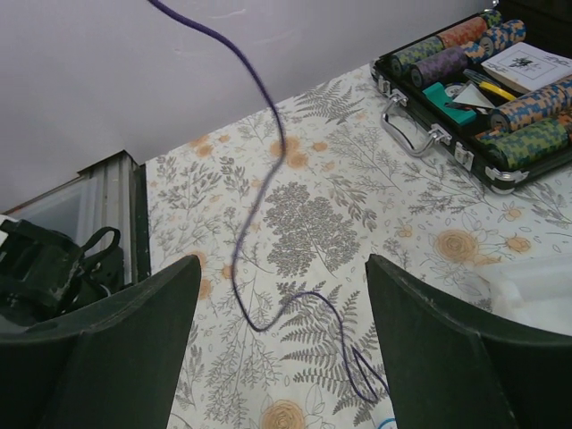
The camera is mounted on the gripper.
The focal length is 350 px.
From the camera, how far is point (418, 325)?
9.5 cm
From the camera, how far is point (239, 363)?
34.4 cm
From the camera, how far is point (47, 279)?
32.7 cm
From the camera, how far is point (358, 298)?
35.1 cm
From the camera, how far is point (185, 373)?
35.3 cm
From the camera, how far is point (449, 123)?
41.1 cm
